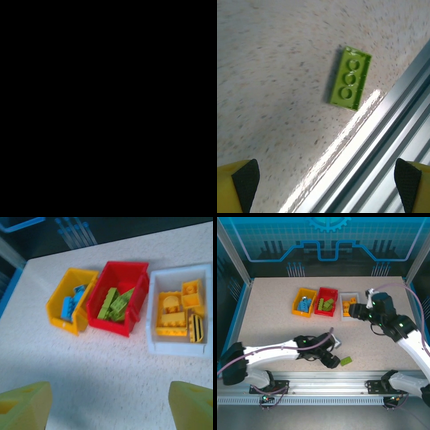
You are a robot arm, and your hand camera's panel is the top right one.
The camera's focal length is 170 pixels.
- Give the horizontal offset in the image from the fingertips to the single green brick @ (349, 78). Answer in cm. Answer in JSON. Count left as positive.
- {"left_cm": -2.4}
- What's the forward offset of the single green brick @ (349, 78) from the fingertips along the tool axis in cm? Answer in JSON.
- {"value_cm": 11.3}
